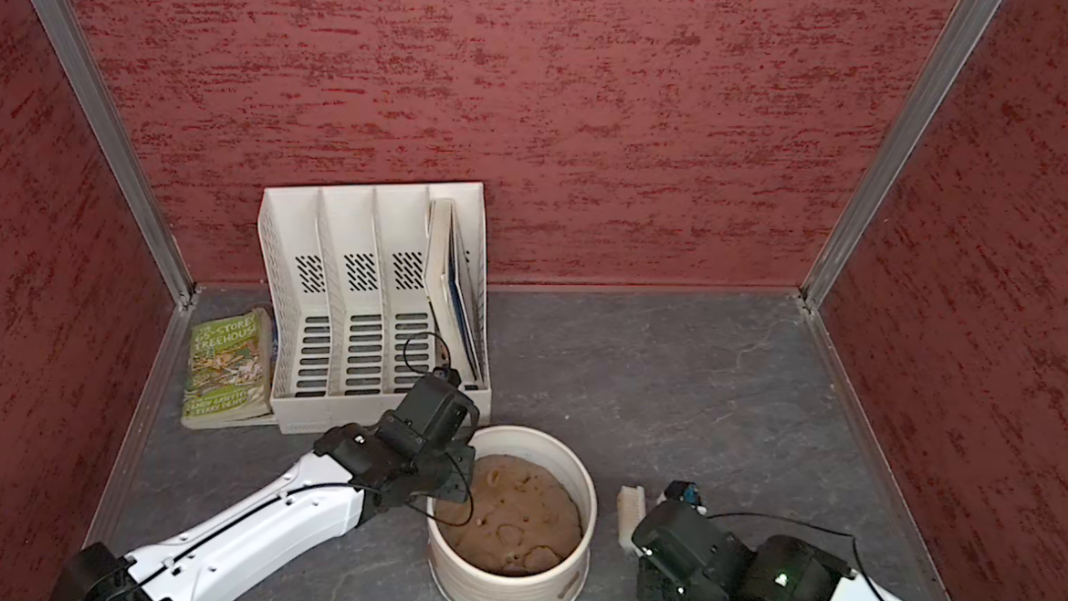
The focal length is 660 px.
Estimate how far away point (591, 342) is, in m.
1.158
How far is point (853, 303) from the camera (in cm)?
116.9
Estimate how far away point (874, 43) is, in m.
0.914
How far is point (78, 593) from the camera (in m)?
0.430
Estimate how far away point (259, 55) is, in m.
0.929
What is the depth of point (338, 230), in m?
1.046
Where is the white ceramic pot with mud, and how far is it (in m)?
(515, 554), 0.800 m
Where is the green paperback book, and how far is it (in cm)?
(227, 381), 104.9 cm
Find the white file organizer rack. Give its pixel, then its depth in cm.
(382, 289), 113.9 cm
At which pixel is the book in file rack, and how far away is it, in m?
(455, 296), 0.920 m
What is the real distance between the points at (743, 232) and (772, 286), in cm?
16.2
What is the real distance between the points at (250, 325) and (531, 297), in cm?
50.3
